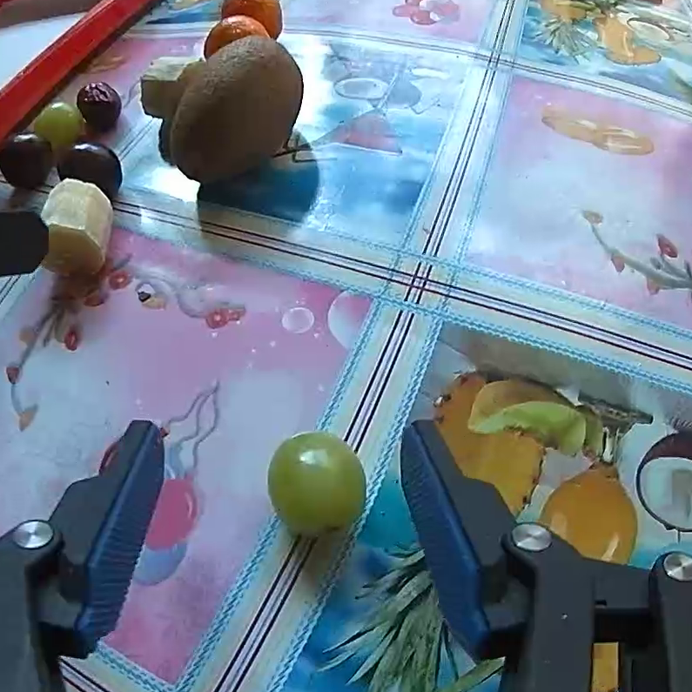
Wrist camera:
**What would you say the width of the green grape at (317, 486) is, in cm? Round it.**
2 cm.

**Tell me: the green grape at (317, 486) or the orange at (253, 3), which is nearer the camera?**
The green grape.

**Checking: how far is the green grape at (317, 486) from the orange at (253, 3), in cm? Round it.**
22 cm.

